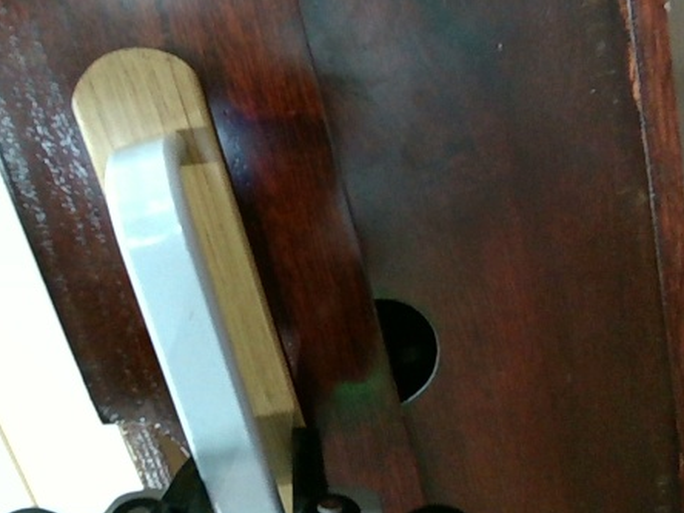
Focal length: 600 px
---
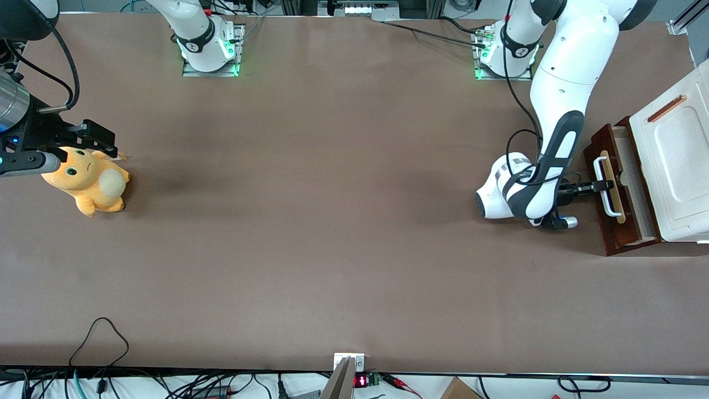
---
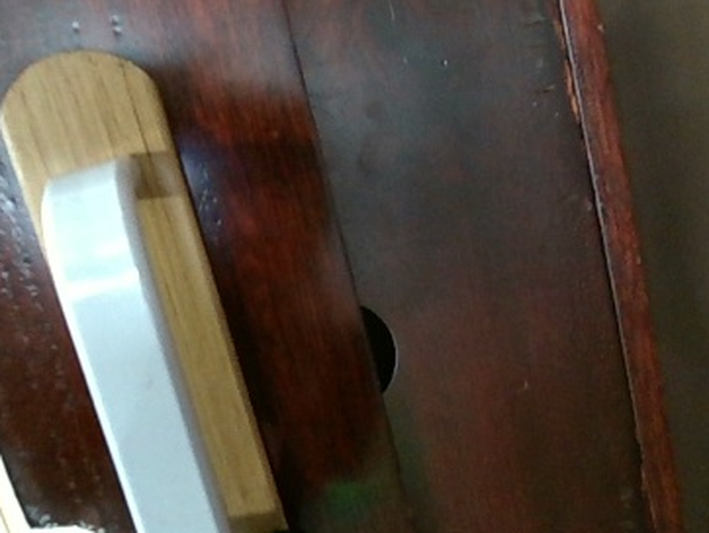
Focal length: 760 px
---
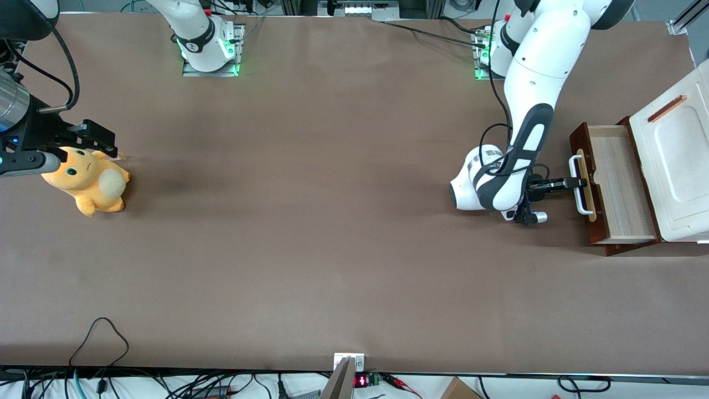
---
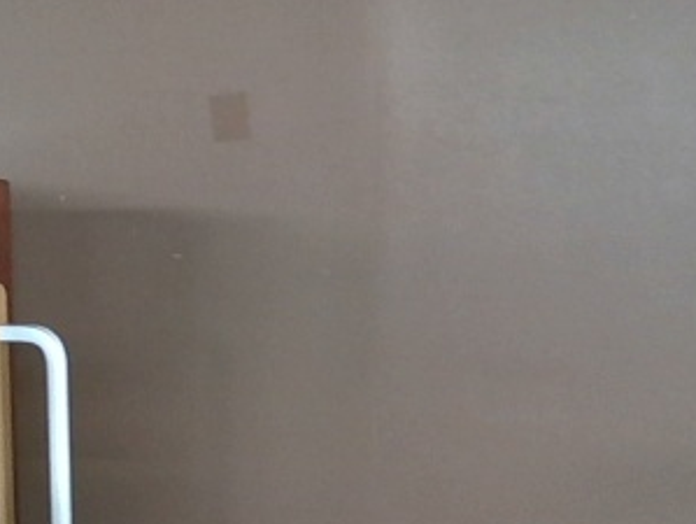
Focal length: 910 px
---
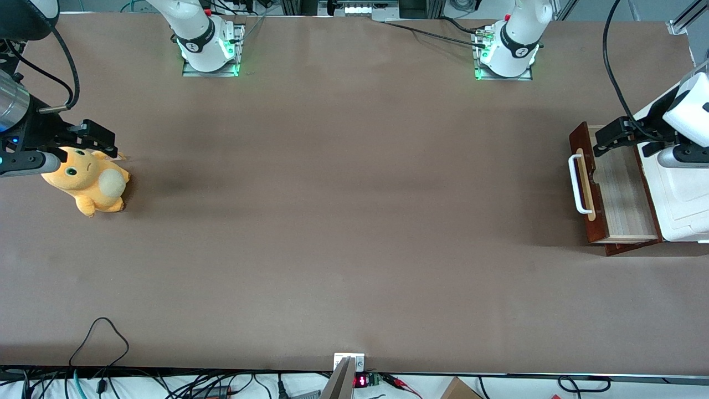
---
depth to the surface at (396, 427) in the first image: 17 cm.
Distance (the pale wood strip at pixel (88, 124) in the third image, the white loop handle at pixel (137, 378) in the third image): 5 cm.
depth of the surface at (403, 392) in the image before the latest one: 60 cm.
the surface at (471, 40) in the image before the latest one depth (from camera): 58 cm.
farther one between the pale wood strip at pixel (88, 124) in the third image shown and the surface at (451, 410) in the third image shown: The surface at (451, 410) in the third image shown.
